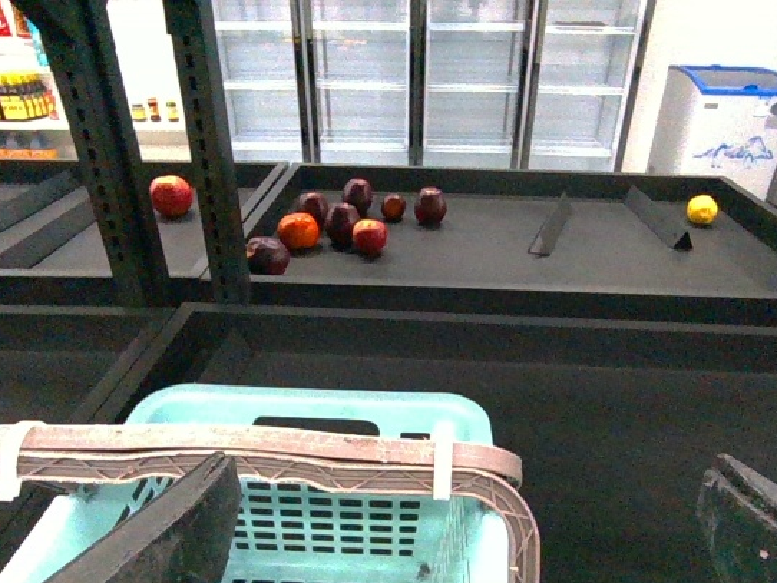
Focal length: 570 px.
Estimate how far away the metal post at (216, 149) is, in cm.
75.5
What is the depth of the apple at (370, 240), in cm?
117.2
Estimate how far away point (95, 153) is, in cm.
76.0
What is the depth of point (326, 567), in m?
0.533
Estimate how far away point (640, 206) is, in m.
1.466
